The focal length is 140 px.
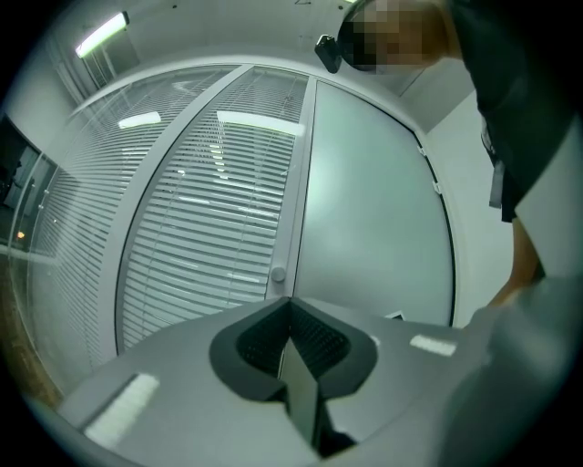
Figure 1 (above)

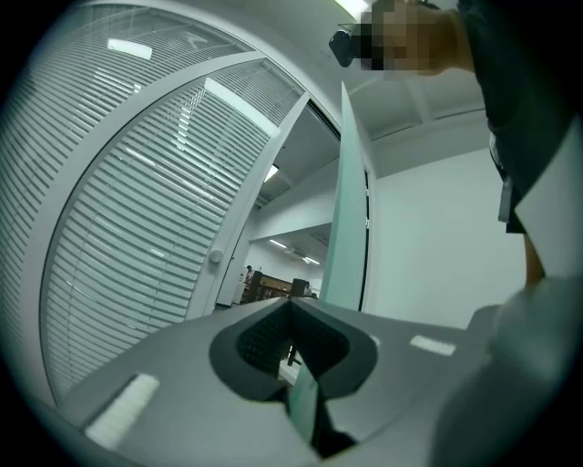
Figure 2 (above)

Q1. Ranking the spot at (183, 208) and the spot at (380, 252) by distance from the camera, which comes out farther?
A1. spot at (380, 252)

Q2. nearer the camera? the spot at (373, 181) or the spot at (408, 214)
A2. spot at (408, 214)

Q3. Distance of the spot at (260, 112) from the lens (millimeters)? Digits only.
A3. 451

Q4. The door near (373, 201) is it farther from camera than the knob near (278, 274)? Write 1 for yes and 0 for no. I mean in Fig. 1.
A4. 1

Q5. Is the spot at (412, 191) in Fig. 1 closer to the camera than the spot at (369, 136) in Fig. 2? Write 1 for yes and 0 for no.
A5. 1

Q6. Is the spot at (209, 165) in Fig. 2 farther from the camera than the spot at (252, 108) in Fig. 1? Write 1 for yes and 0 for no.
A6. 0

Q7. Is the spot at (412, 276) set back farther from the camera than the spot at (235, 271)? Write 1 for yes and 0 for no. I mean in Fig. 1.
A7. 1

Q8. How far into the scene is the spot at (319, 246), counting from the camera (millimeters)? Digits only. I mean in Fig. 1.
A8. 328

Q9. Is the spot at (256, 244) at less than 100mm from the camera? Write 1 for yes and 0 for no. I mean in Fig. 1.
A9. 0

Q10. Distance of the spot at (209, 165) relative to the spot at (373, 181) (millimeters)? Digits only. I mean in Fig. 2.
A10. 1265

